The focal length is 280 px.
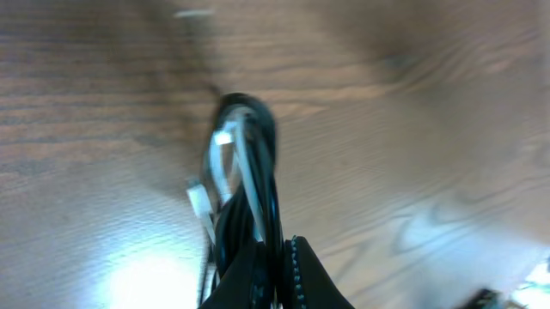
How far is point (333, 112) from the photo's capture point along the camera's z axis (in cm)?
33.6

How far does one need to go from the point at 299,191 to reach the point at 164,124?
0.518ft

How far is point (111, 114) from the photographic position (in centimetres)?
22.6

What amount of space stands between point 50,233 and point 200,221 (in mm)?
113

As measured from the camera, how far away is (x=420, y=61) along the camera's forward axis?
16.41 inches

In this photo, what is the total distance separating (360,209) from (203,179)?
0.208 m

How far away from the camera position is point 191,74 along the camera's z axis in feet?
0.839

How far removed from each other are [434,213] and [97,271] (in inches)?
17.68

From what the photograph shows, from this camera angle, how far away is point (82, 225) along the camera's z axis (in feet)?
0.712

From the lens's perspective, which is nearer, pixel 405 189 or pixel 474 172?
pixel 405 189

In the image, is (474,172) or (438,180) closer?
(438,180)

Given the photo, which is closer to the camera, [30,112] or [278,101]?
[30,112]

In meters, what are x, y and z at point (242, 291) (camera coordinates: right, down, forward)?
(-0.007, 0.030, 0.061)

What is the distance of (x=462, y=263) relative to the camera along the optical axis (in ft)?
1.576

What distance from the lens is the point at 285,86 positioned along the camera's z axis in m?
0.304

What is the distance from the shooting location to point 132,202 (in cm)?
23.4

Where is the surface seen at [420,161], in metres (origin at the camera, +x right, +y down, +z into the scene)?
(0.216, 0.010, 0.419)

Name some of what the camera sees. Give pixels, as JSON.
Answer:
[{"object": "coil", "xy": [243, 163]}]
